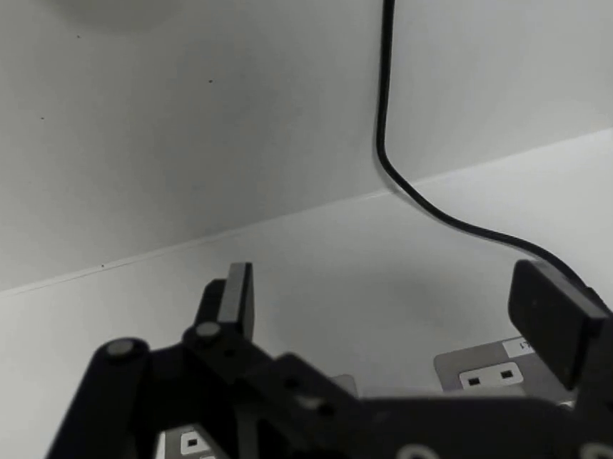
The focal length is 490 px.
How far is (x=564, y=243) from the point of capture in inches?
15.24

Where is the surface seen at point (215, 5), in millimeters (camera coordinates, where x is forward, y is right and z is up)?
(302, -58, 141)

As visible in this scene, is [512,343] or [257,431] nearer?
[257,431]

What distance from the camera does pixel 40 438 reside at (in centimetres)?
38.1

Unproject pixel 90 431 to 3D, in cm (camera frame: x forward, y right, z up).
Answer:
(8.4, -3.8, -3.5)

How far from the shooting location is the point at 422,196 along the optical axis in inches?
17.42

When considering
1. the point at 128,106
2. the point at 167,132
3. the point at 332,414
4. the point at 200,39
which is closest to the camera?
the point at 332,414

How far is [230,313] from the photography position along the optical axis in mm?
125

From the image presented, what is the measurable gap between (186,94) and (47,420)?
285 mm

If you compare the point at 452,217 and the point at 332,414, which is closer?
the point at 332,414

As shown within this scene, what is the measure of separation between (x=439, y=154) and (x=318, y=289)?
158 millimetres

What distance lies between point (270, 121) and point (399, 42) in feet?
0.358

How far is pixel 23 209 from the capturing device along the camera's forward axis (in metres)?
0.402

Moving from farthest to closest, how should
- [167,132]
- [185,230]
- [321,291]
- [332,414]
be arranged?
[185,230]
[321,291]
[167,132]
[332,414]

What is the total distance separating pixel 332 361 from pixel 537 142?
26.5 cm

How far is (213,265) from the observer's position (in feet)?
1.471

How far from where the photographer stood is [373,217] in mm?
443

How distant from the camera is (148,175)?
39.6 centimetres

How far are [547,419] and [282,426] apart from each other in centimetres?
4.4

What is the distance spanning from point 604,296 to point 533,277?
25.0cm

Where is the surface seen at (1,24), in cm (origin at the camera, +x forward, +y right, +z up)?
(28.9, -18.7, 12.6)

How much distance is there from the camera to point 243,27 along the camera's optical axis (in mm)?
317

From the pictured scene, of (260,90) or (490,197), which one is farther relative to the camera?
(490,197)
